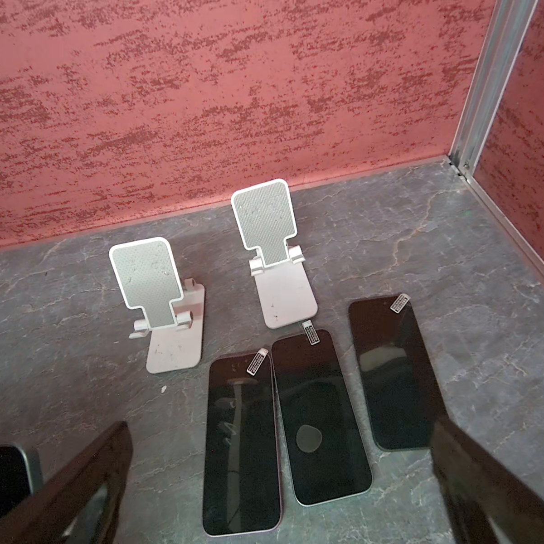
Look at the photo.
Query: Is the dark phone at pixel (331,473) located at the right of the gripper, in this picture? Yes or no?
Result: Yes.
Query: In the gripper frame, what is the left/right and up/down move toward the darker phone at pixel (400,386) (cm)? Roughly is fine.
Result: Shift 12cm right and 15cm down.
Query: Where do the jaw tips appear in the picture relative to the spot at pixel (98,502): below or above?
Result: In the picture, the jaw tips are above the spot at pixel (98,502).
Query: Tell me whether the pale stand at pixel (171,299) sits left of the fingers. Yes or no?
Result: Yes.
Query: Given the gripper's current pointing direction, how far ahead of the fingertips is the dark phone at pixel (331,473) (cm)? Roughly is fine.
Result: About 11cm.
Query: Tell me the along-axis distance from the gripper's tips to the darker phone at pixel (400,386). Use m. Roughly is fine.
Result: 0.16m in the pointing direction.
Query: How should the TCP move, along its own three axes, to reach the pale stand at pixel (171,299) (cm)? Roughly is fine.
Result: Shift 12cm left, 9cm down and 22cm forward.
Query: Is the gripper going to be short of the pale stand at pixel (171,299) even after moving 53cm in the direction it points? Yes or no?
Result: No.
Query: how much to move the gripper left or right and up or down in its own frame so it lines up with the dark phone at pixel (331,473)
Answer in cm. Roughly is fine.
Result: Go 5cm right and 19cm down.
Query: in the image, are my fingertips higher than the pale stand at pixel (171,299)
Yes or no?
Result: No.
